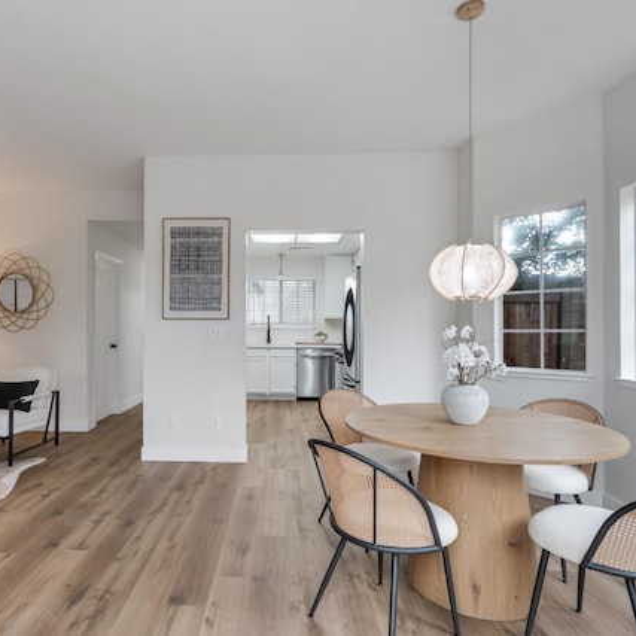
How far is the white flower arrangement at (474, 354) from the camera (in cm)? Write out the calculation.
Endpoints: (445, 365), (505, 365)
True size ≈ 28.5 cm
Size in the image = 505 − 445 = 60 px
Focal length ≈ 450 px
Depth = focal length × true size / size in the image = 450 × 28.5 / 60 = 213.8 cm
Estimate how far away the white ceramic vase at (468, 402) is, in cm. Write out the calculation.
Endpoints: (441, 403), (490, 403)
True size ≈ 22.2 cm
Size in the image = 490 − 441 = 49 px
Depth = focal length × true size / size in the image = 450 × 22.2 / 49 = 203.9 cm
